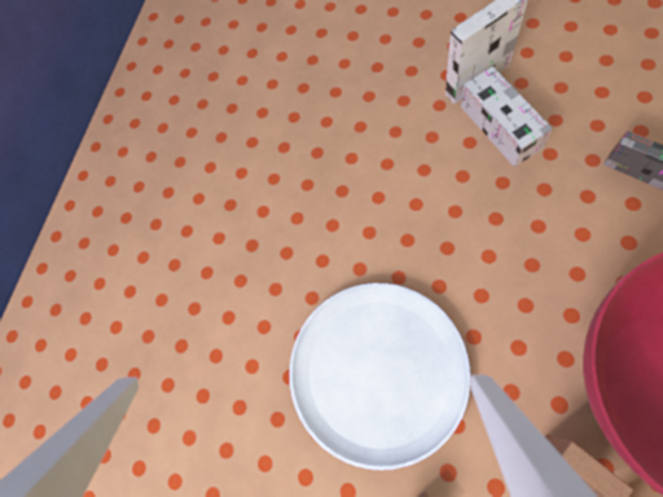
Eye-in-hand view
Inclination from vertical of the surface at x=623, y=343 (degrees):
90
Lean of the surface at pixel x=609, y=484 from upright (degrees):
90
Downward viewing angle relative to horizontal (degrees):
70
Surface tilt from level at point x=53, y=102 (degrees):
90
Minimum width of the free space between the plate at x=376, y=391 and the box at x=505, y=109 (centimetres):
17.8
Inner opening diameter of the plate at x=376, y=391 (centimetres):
16.8
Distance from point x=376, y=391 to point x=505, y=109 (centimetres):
31.6
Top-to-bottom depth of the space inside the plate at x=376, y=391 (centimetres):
1.6
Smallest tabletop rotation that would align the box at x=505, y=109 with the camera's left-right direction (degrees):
59
